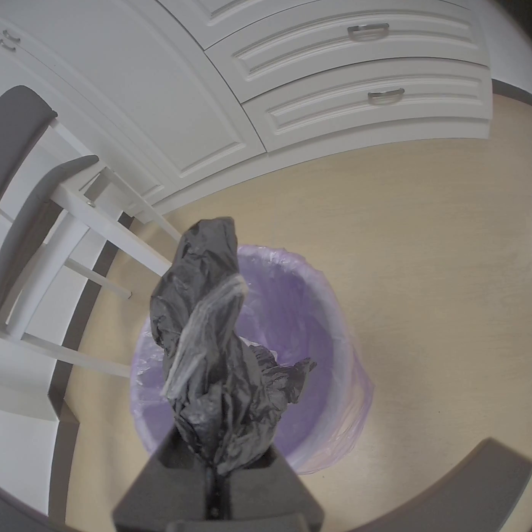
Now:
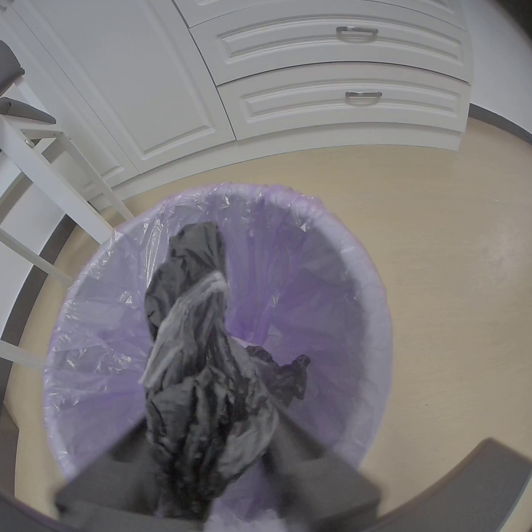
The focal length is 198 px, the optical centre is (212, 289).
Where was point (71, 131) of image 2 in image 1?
[111, 160]
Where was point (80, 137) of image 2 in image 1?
[119, 162]
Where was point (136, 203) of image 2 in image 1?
[177, 216]
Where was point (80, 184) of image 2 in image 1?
[124, 203]
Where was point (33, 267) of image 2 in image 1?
[87, 281]
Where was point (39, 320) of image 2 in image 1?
[97, 326]
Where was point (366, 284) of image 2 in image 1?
[343, 339]
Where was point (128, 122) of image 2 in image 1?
[162, 145]
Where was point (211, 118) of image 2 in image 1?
[239, 134]
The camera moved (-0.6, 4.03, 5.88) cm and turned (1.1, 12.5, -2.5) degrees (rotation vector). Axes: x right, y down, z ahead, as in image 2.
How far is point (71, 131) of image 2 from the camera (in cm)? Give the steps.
Match in image 1: (111, 160)
Lens distortion: too large to triangulate
Depth ≈ 51.5 cm
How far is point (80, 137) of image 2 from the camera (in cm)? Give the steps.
Match in image 1: (119, 162)
Lens distortion: too large to triangulate
Depth ≈ 54.4 cm
